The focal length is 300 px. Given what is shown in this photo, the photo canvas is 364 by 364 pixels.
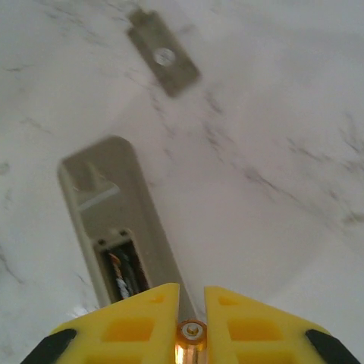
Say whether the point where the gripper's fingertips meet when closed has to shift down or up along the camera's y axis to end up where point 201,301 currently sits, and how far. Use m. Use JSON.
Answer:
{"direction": "down", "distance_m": 0.031}

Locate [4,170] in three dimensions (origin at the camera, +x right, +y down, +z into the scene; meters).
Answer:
(-0.122, -0.008, 0.208)

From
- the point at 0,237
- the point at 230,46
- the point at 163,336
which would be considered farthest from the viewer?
the point at 0,237

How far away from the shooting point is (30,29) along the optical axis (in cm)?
21.5

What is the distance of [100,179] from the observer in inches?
6.51

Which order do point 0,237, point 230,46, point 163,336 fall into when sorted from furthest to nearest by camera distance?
point 0,237
point 230,46
point 163,336

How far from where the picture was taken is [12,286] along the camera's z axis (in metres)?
0.20

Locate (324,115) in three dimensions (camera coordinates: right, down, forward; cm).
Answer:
(7.8, -3.6, 16.1)

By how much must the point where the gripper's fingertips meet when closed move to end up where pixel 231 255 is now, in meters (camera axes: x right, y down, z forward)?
(0.025, 0.004, 0.073)

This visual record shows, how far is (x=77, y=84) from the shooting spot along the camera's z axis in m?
0.20

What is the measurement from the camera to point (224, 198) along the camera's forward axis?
17.0cm

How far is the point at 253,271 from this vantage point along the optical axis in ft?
0.53

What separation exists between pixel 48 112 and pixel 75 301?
0.411 feet

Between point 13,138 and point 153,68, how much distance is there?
0.359 feet

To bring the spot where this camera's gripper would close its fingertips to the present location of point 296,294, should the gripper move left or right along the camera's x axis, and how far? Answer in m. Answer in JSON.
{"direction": "right", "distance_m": 0.057}

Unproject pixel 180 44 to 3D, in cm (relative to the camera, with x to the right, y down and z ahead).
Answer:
(-0.1, -8.5, 18.4)

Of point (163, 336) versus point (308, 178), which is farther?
point (308, 178)

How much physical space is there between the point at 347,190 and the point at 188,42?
0.13 m

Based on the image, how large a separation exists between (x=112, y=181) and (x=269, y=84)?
10.4cm

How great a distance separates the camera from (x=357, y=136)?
15.6 cm

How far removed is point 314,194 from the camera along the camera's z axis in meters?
0.16

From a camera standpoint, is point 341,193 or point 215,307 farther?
point 341,193

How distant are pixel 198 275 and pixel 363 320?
8.6 cm

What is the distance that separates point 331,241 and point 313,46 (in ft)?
0.36

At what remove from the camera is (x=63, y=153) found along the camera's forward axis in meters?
0.20

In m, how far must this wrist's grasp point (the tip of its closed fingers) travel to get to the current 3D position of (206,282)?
0.08

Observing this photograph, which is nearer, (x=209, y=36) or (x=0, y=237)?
(x=209, y=36)
